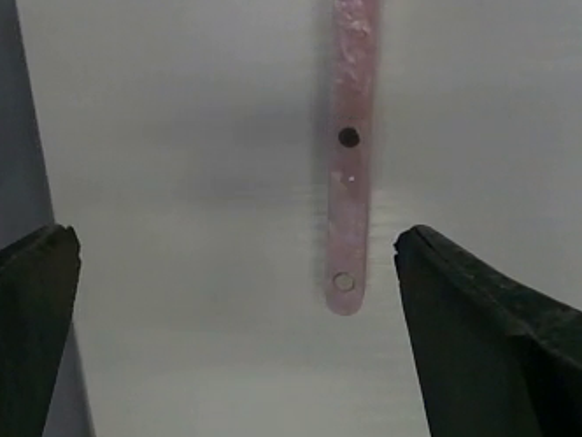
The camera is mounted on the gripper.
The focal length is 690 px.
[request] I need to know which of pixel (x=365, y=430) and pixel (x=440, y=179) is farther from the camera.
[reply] Pixel (x=365, y=430)
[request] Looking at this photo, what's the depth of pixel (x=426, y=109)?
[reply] 19.8 cm
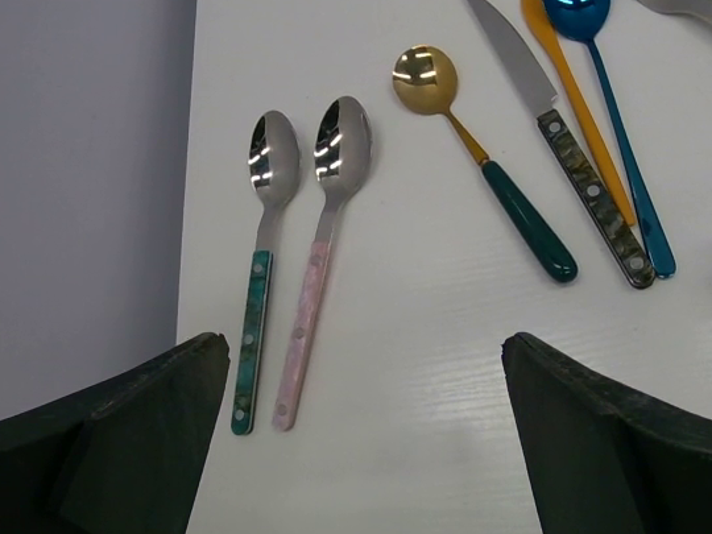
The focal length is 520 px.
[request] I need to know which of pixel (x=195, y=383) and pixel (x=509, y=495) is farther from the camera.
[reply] Pixel (x=509, y=495)
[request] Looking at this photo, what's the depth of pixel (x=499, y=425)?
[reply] 26.1 cm
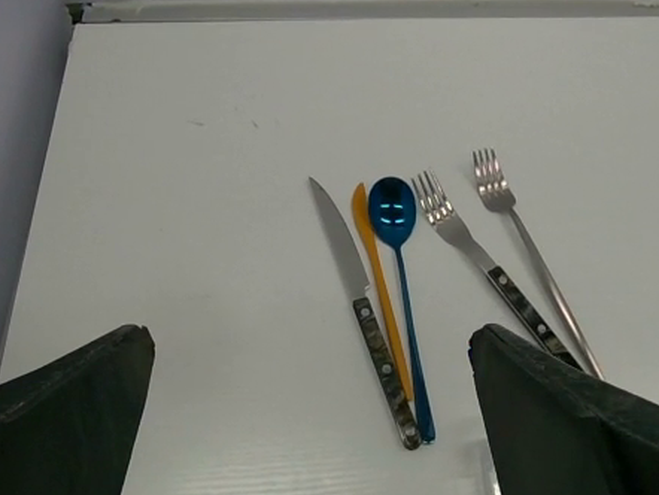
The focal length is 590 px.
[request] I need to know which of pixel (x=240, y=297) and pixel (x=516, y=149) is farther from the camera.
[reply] Pixel (x=516, y=149)
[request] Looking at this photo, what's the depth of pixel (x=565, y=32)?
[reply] 59.3 cm
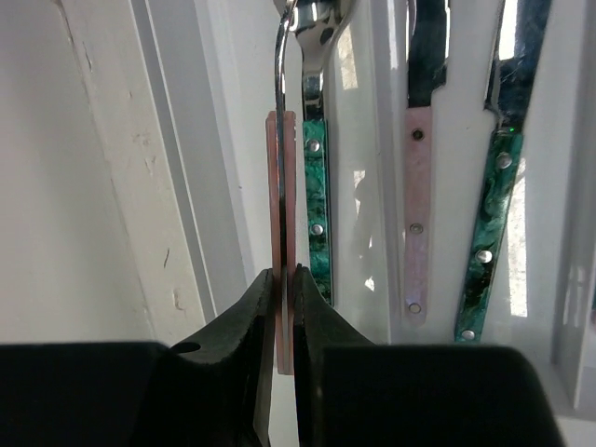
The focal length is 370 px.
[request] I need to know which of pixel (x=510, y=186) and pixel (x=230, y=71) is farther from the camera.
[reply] Pixel (x=230, y=71)
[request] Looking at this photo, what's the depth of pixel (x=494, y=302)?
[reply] 18.8 cm
